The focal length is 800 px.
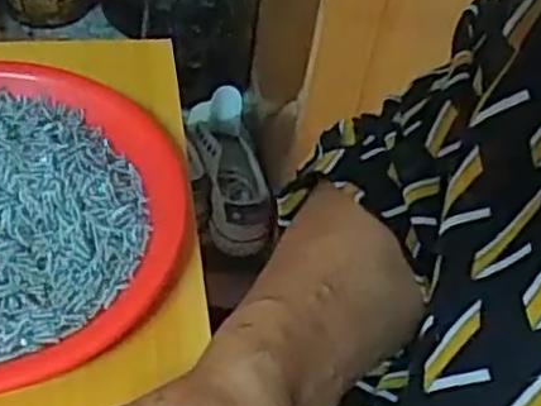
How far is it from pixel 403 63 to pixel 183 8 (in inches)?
16.55

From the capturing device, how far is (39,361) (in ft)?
1.181

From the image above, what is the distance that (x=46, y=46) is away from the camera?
0.550m

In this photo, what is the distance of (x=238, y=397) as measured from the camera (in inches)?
9.53

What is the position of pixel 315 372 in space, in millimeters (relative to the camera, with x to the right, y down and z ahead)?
(14, 57, 286)

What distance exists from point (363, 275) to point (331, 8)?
497mm

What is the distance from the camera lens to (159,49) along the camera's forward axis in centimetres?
58.6

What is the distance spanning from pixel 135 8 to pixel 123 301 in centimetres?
99.8

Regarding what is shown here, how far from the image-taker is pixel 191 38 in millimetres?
1148

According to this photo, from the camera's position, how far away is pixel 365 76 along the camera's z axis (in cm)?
84.9

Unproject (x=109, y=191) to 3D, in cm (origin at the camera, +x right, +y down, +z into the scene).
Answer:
(-8.9, -0.6, 43.5)

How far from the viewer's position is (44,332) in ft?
1.234

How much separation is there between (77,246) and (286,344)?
6.99 inches

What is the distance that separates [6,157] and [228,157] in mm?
711

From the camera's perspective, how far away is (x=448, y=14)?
2.677 ft

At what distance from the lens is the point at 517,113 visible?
0.874ft

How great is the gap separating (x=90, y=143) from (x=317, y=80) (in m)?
0.417

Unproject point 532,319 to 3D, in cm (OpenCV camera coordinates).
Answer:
(6.8, 3.1, 23.5)
